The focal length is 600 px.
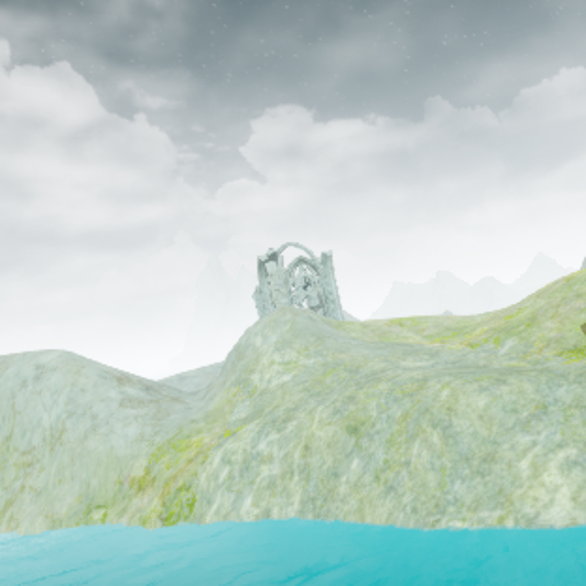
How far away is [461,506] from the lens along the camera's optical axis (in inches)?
649

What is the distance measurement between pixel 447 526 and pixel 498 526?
152 centimetres

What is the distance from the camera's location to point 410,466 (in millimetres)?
18784

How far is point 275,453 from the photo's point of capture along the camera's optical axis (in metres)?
23.5

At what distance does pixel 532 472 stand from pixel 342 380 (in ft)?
37.3

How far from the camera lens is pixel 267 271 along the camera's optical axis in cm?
6014

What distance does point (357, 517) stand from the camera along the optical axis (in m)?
18.8

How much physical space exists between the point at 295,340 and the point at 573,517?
1904 cm

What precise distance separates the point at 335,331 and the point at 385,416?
47.1 ft

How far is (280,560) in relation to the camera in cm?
1970

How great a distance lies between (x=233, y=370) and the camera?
107 ft

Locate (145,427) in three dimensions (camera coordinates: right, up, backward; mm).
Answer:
(-7071, -6782, -30516)

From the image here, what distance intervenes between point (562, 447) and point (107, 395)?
2426cm

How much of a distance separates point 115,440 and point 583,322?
22.7 meters

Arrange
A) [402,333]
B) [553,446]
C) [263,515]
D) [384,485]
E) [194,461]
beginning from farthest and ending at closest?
1. [402,333]
2. [194,461]
3. [263,515]
4. [384,485]
5. [553,446]

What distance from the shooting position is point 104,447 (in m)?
29.9

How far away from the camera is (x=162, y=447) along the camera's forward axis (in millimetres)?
28365

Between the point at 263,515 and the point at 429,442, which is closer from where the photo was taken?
the point at 429,442

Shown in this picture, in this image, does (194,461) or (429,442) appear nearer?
(429,442)

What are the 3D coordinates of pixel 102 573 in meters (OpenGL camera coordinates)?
(-7.56, -11.35, -24.25)

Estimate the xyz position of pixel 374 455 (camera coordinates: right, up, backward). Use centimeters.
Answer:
(283, -568, -2016)

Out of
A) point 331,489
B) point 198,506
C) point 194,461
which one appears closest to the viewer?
point 331,489

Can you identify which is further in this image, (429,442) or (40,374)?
(40,374)
